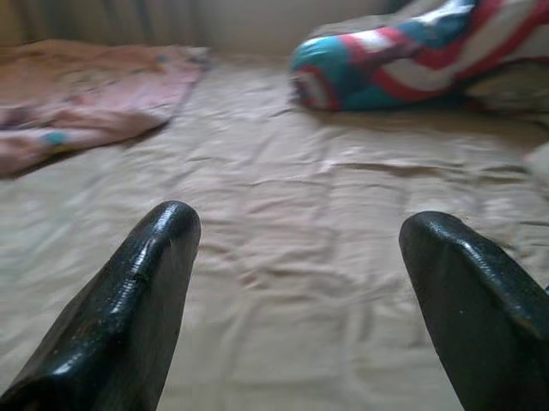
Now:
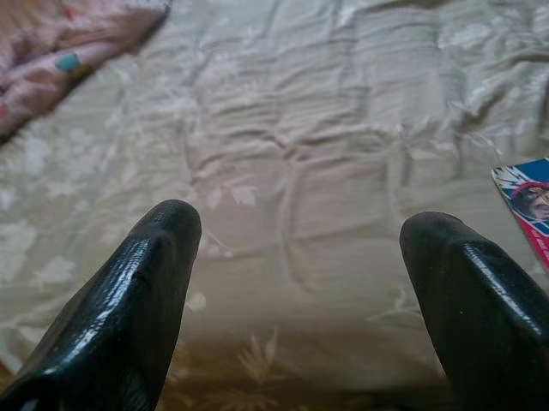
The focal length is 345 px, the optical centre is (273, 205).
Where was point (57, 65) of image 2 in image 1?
[47, 139]
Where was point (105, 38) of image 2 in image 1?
[103, 127]
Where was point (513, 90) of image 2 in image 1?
hidden
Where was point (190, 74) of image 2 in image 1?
[171, 179]
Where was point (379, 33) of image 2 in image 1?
[355, 187]
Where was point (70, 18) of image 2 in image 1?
[77, 105]
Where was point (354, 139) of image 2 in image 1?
[317, 280]
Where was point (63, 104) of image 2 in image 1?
[30, 174]
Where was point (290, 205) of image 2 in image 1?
[236, 337]
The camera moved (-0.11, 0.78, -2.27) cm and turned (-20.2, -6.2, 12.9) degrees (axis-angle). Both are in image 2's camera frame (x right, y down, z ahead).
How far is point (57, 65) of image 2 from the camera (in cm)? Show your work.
Match in image 1: (47, 139)
Lens distortion: small
Corrected for the turn = (47, 139) rotated by (20.2, 6.2, -12.9) degrees = (53, 63)
Shift in x = 53 − 57 = -4 px, too small to triangulate
Depth by eye ≈ 67.6 cm
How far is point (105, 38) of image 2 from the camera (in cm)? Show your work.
Match in image 1: (103, 127)
Lens distortion: small
Corrected for the turn = (103, 127) rotated by (20.2, 6.2, -12.9) degrees = (100, 34)
Shift in x = 100 − 105 = -5 px, too small to triangulate
Depth by eye ≈ 71.8 cm
